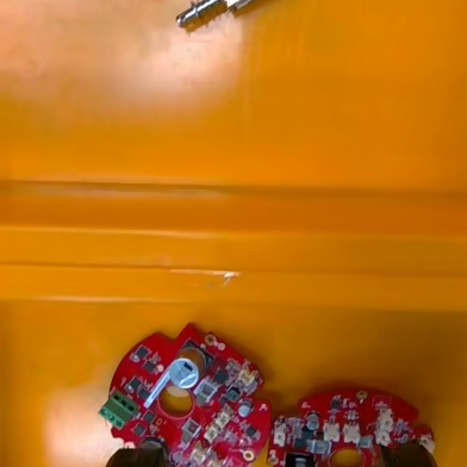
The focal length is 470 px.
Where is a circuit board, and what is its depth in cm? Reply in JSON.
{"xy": [223, 425], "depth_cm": 25.3}
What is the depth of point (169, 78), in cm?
21.9
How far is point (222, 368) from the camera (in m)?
0.250
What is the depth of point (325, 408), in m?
0.252
